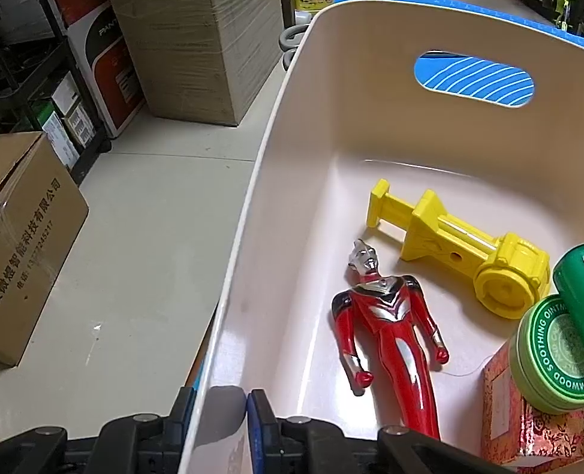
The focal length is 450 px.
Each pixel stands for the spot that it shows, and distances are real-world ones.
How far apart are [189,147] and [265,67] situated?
0.955 feet

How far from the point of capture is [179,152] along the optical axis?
986 millimetres

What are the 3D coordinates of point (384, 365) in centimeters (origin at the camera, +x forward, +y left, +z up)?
(21.6, -4.8, -6.3)

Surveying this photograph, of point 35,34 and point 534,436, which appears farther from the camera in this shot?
point 35,34

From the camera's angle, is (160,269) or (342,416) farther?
(160,269)

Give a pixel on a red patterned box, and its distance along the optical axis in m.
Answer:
(530, 428), 0.154 m

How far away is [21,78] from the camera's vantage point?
71.5cm

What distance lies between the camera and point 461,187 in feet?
0.977

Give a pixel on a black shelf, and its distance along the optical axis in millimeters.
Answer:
[2,69], 661 millimeters

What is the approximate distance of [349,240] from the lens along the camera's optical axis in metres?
0.274

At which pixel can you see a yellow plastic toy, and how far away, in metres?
[458, 251], 0.236 metres

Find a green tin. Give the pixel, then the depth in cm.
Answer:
(554, 356), 15.1 cm

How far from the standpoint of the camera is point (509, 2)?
1.458 meters

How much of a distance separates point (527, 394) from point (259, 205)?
131 millimetres

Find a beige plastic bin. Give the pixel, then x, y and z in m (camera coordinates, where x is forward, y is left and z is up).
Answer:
(344, 81), at (0.266, -0.034, 0.097)

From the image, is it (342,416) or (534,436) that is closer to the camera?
(534,436)

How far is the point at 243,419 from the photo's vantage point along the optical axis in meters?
0.136

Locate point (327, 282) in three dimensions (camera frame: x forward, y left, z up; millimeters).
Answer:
(255, -21, -26)

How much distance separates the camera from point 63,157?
0.865 m

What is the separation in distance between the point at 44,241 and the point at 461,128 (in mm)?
739

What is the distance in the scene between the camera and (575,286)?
0.151 metres
